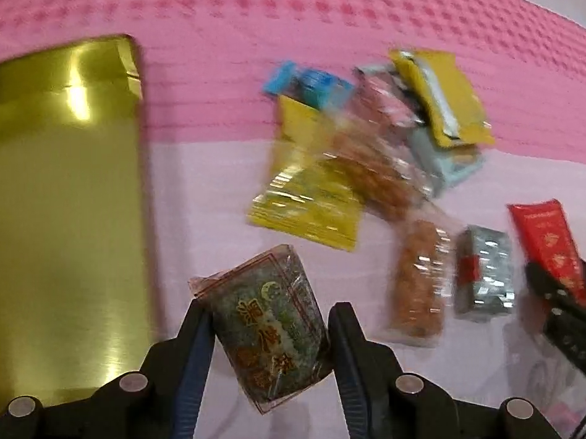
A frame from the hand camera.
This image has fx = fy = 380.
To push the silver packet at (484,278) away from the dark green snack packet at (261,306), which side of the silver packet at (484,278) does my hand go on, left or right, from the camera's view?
left
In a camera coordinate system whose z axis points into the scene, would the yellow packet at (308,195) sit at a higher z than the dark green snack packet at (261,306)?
yes
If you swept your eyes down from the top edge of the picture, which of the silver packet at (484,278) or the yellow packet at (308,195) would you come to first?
the yellow packet
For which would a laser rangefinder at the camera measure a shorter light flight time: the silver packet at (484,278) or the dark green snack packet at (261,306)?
the dark green snack packet
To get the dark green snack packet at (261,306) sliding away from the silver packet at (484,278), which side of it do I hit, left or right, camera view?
right
